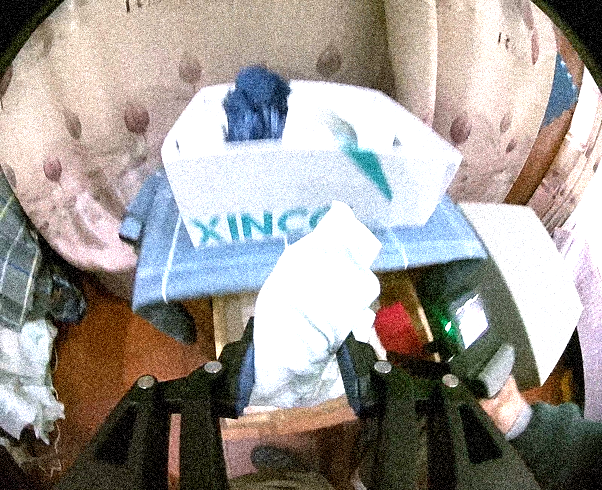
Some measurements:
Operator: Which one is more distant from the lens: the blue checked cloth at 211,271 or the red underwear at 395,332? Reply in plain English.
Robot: The red underwear, I'd say.
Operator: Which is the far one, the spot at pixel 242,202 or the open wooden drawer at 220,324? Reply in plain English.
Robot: The open wooden drawer at 220,324 lies farther out.
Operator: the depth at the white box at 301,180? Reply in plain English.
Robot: The depth is 18.3 cm.
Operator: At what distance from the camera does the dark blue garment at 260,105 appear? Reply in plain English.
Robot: It's about 16.0 cm away.
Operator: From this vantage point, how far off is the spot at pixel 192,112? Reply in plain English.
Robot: The camera is 22.2 cm from the spot at pixel 192,112.
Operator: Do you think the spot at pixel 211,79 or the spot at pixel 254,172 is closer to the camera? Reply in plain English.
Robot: The spot at pixel 254,172 is in front.
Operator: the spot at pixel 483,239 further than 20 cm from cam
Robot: yes
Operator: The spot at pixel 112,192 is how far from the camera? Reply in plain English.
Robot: I'd estimate 40.4 cm.
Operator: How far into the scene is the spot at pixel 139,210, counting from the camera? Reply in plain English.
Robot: Estimated at 41.7 cm.
